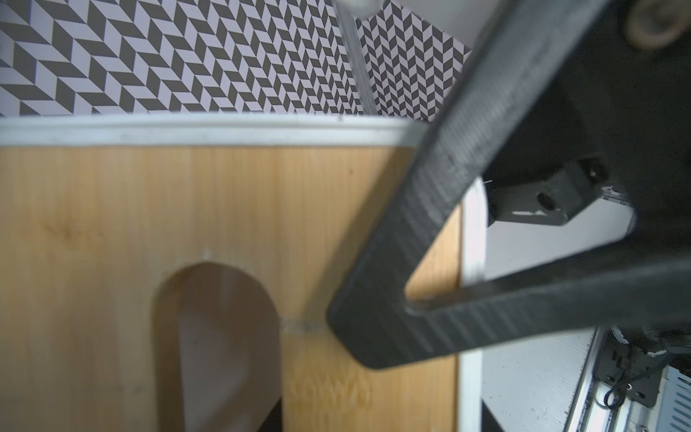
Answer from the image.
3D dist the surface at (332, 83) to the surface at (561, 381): 78 cm
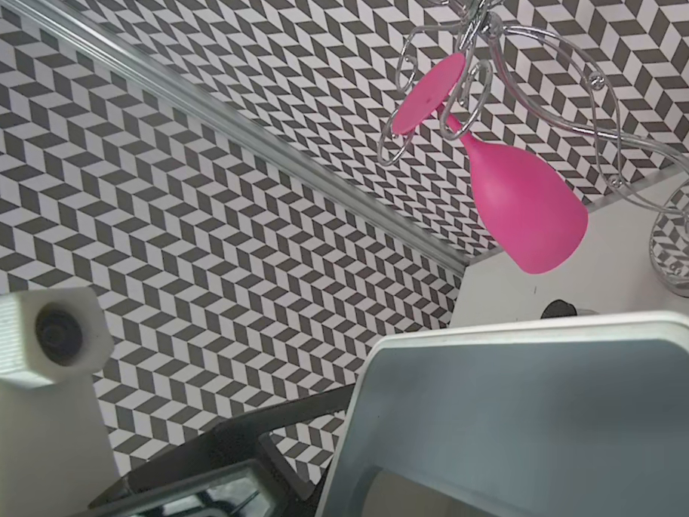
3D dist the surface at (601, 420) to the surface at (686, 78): 52 cm
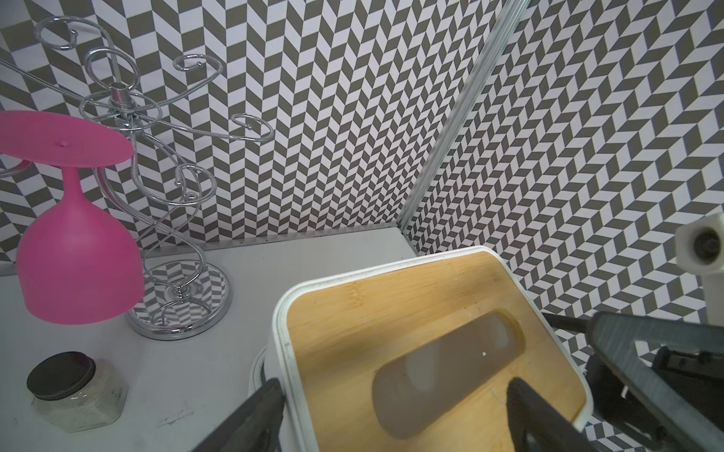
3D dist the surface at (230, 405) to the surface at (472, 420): 41 cm
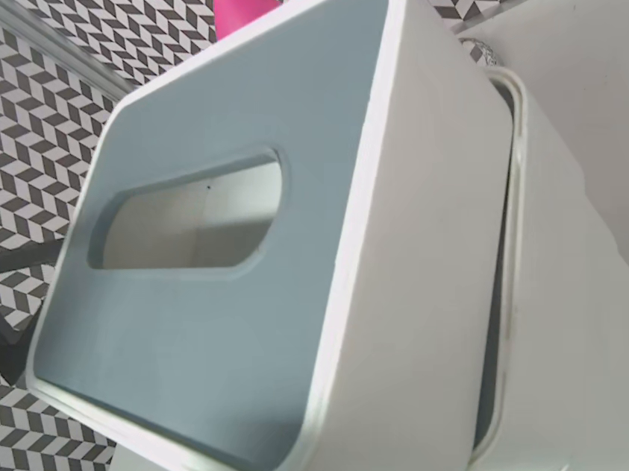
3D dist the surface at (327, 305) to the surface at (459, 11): 62 cm
